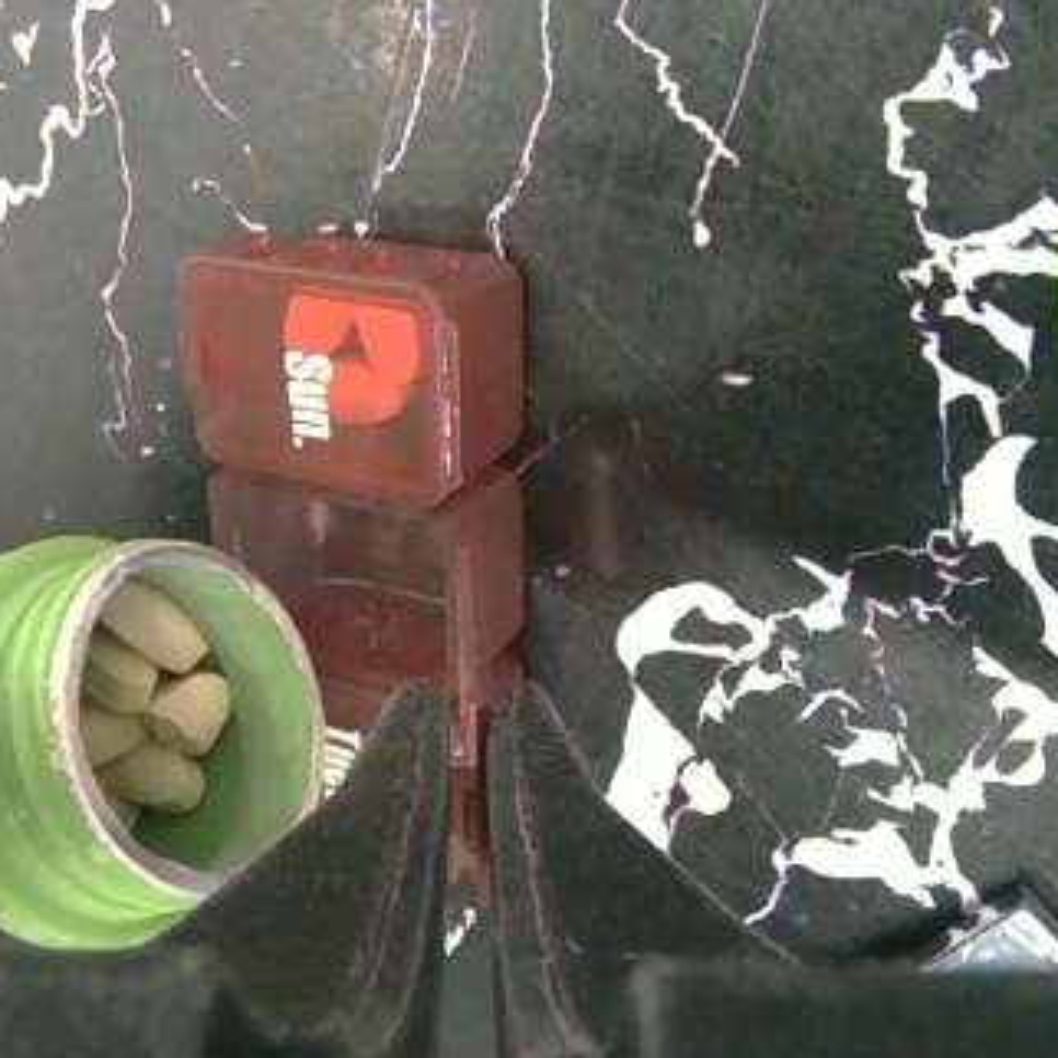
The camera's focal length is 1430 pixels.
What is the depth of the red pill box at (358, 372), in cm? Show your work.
Real size ~ 4.2 cm
Endpoints: (185, 372), (520, 372)
Size in pixels = 520 - 185 = 335 px
Depth = focal length * real size / size in pixels = 1430 * 4.2 / 335 = 17.9 cm
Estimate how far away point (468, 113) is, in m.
0.17
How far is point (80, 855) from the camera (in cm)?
15.0
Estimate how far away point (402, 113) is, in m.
0.18
